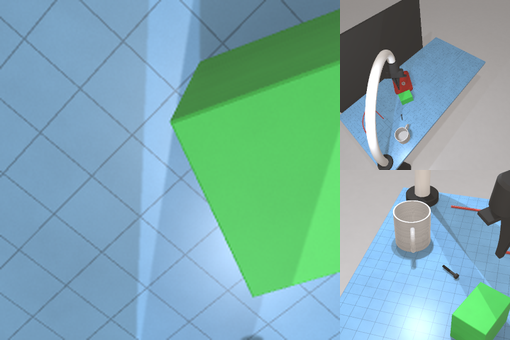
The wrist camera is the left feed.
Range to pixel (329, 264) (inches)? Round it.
7 in
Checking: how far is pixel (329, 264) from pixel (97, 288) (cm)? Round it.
13 cm
